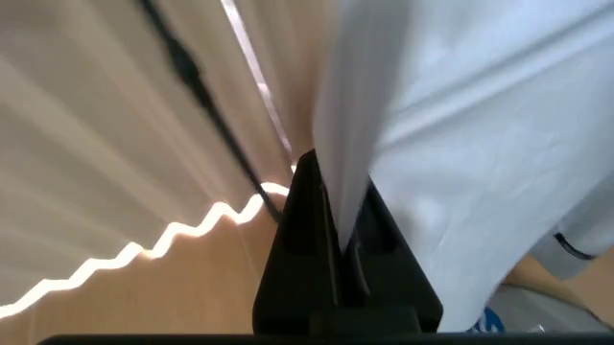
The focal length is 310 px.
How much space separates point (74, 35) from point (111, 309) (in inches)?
35.65

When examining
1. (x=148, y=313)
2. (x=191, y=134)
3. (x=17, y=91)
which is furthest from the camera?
(x=148, y=313)

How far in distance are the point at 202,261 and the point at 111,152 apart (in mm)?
513

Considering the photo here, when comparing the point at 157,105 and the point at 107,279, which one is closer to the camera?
the point at 157,105

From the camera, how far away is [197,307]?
3.163ft

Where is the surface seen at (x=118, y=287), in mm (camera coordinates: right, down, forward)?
(-639, 394, 1048)

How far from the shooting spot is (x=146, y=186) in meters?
0.777

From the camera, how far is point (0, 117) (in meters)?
0.518

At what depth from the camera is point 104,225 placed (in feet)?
2.752

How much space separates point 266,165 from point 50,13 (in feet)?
1.858

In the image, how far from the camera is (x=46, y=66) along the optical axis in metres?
0.485

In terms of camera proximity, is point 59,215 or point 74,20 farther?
point 59,215

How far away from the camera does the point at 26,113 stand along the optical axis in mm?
527

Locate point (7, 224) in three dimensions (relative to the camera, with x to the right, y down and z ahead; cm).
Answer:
(-69.0, 12.3, 70.8)

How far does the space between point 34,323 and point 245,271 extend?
2.476 ft

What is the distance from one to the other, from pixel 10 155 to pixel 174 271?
59.7cm

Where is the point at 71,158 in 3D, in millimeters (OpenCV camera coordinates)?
(-480, -27, 629)

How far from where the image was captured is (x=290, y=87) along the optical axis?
0.713 metres

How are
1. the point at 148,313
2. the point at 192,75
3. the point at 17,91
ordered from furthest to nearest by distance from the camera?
the point at 148,313 > the point at 17,91 > the point at 192,75

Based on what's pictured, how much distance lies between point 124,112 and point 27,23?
19.0 cm

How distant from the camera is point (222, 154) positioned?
2.656 ft

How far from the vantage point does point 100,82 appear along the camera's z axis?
0.533 meters

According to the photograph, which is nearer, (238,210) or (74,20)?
(74,20)
